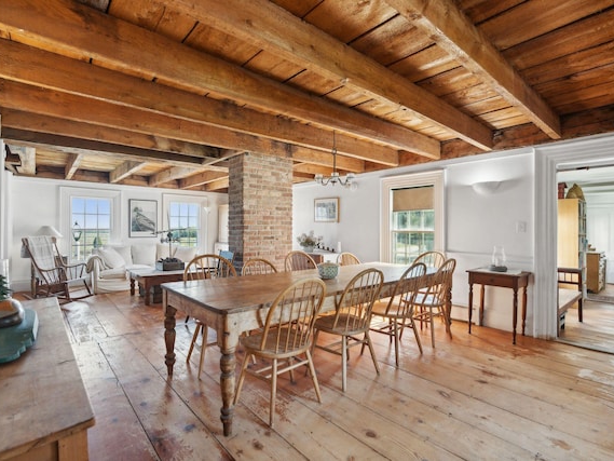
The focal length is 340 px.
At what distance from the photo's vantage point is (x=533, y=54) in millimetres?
2136

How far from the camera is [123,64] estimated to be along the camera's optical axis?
74.0 inches

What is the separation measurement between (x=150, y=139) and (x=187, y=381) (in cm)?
274

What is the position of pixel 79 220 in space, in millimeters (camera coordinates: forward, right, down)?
(7178, -4734, -200)

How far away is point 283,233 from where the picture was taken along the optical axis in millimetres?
4504

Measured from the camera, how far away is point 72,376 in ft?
4.04

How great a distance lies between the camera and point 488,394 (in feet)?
8.13

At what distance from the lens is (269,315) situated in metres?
2.05

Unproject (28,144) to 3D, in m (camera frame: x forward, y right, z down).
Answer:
(3.68, -2.96, -0.92)

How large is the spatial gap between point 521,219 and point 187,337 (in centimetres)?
403

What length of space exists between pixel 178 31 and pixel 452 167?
3.74 m

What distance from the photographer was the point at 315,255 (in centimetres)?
612

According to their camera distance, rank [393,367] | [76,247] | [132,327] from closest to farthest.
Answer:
[393,367], [132,327], [76,247]

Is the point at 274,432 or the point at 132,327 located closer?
the point at 274,432

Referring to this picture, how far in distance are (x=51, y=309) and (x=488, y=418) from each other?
2.85 metres

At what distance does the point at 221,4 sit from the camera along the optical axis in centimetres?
149

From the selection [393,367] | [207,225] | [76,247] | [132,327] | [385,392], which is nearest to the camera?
[385,392]

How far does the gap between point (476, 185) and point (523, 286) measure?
51.7 inches

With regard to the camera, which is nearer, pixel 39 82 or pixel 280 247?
pixel 39 82

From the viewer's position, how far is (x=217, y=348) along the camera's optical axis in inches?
134

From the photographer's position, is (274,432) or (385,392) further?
(385,392)

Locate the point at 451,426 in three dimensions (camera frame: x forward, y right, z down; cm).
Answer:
(208, 90, 122)

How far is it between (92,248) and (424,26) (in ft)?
25.6
